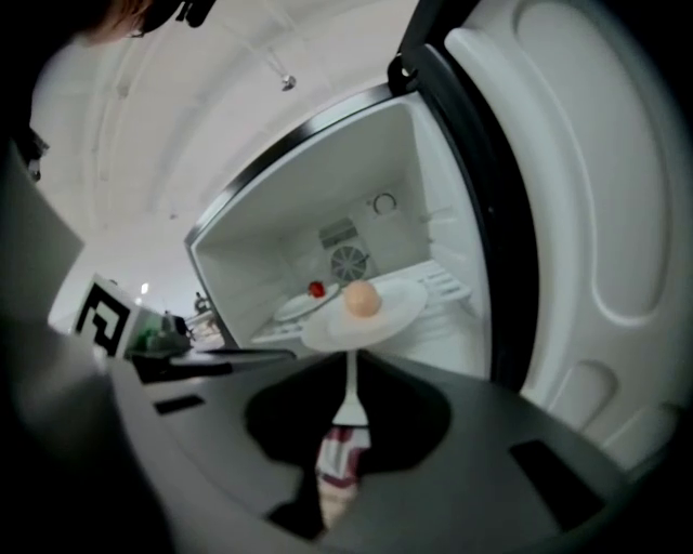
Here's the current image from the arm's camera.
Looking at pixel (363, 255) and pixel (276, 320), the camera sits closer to pixel (276, 320).
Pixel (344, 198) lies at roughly 30.6cm from the camera.
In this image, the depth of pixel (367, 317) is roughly 16.6cm.
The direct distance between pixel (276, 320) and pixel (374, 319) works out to 22.5cm.
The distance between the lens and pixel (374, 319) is 16.0cm.
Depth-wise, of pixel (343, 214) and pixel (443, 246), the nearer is pixel (443, 246).
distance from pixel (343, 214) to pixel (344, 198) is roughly 4.2cm
